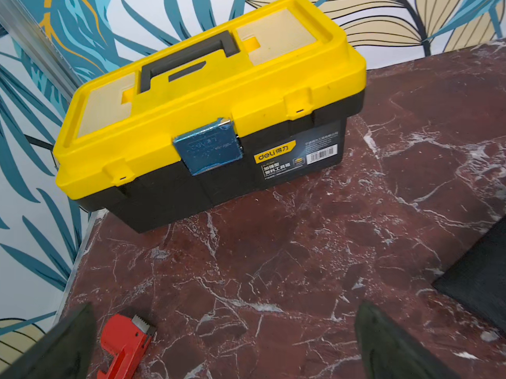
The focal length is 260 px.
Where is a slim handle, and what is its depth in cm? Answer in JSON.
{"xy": [221, 41], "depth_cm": 33.3}
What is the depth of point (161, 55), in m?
0.36
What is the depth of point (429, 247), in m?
0.29
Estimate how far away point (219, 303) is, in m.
0.32
